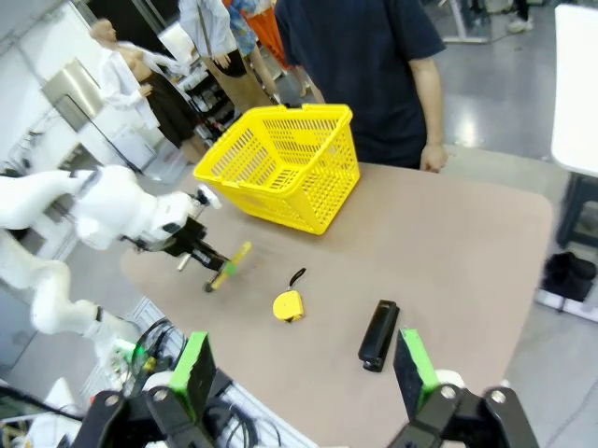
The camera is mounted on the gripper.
At full length, the stapler measures close to 122 mm.
The range from the camera to the stapler is 512 mm.
